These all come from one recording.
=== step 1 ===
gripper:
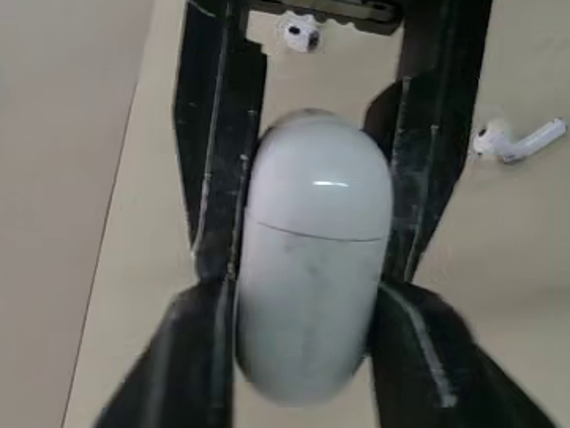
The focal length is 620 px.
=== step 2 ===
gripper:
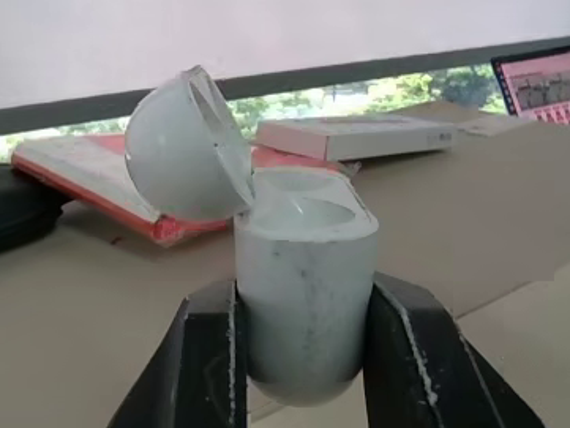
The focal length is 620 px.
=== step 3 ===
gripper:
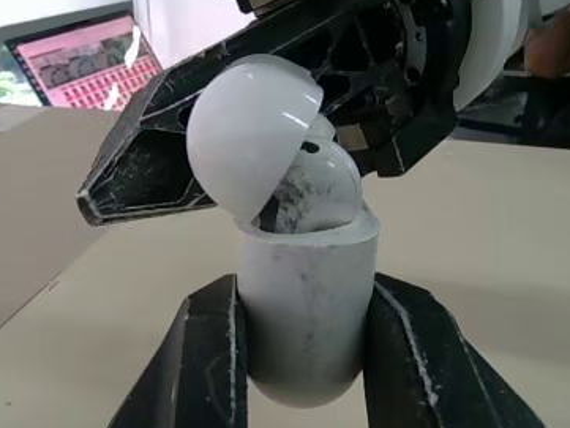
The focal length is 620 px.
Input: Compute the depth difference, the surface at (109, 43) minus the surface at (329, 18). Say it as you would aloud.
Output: ninety-seven centimetres
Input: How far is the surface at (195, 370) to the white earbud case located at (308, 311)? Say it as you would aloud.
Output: two centimetres
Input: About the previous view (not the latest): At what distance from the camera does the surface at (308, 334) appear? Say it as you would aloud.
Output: eight centimetres
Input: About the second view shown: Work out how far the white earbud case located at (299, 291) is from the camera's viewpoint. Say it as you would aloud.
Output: eight centimetres
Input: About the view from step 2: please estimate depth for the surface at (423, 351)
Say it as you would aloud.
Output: seven centimetres
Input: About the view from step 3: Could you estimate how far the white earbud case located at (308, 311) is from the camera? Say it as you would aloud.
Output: eight centimetres
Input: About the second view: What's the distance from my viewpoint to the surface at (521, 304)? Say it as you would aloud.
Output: thirty-three centimetres
